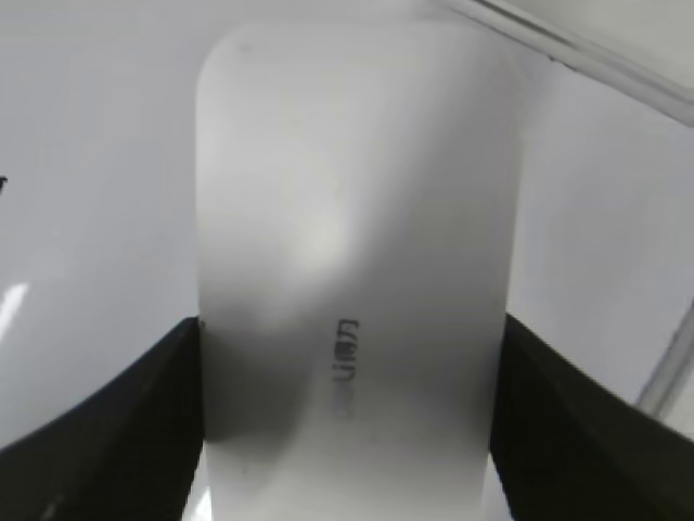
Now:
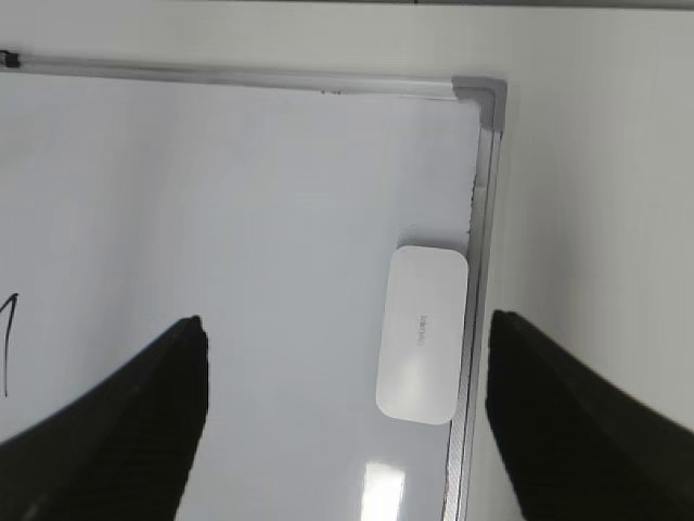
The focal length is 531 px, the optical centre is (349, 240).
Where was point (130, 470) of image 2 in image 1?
on the gripper
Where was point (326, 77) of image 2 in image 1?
[561, 20]
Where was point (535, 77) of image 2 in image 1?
out of view
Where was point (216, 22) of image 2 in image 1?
out of view
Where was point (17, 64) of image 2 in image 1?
out of view
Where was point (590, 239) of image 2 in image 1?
out of view
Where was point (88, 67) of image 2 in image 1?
out of view
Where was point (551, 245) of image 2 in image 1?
out of view
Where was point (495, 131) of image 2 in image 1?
out of view
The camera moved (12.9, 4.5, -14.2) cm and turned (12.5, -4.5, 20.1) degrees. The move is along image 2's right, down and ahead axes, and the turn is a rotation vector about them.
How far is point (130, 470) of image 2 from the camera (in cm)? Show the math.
Match in image 1: it moves with the camera, so can't triangulate
Estimated depth ≈ 8.2 cm
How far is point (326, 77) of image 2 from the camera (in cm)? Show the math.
Match in image 1: (561, 20)
Lens distortion: small
Corrected for the turn = (561, 20) rotated by (-12.5, 4.5, -20.1) degrees = (526, 78)
Disparity in x = 526 − 326 = 200 px
Pixels from centre = 526 − 349 = 177 px
Depth = (focal length × move right − pixels from centre × move ahead) ÷ disparity = (531 × 12.9 − 177 × (-14.2)) ÷ 200 = (6849.9 − (-2513.4)) ÷ 200 = 9363.3 ÷ 200 = 46.8 cm
